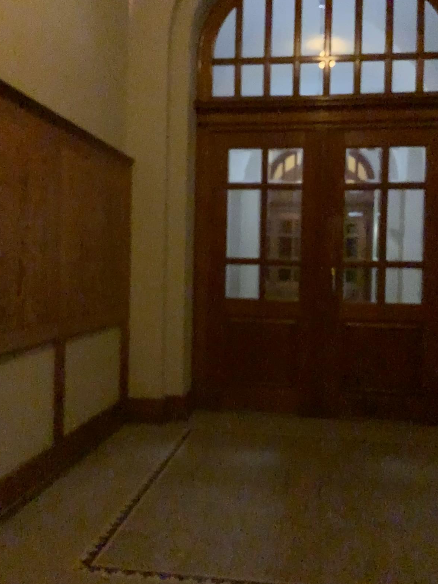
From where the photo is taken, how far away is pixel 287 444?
4486 millimetres

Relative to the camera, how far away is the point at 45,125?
138 inches

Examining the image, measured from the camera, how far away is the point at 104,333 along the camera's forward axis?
4.69m

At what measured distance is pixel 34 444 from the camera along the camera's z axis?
11.6 feet

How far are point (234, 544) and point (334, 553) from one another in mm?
473

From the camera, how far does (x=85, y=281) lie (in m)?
4.19

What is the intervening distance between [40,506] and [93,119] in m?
2.65

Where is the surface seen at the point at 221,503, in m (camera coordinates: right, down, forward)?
(0.01, 1.18, 3.39)

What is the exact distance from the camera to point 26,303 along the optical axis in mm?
3326

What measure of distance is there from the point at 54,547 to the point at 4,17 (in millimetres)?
2633

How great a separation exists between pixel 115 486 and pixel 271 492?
0.93 metres

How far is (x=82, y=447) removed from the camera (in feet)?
13.8

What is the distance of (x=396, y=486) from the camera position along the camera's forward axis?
3.69 metres

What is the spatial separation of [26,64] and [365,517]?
10.2 ft

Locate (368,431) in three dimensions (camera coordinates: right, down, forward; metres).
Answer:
(1.22, 1.13, 4.88)

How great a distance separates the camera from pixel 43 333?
3558 mm

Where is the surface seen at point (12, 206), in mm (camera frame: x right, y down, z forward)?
(-1081, -450, 3124)
